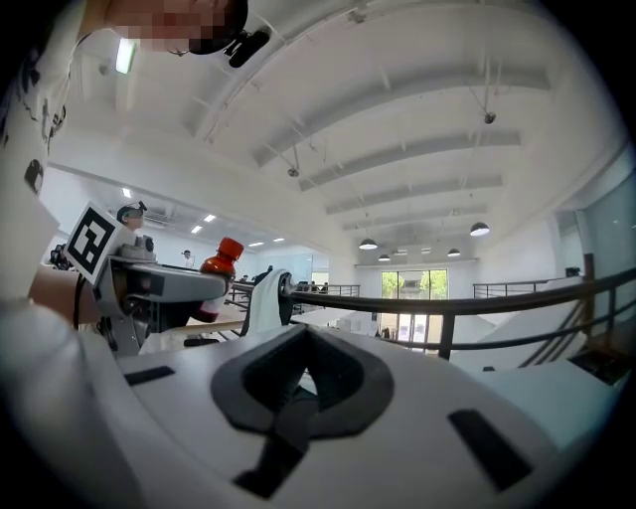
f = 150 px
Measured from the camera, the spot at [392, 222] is 5.24 m away.
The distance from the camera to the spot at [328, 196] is 4.62 m.
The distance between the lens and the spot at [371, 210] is 5.04 m.
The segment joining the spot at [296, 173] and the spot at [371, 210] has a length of 3.42 m.
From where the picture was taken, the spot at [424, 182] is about 3.48 m away.
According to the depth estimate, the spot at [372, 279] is 6.57 m from the camera.
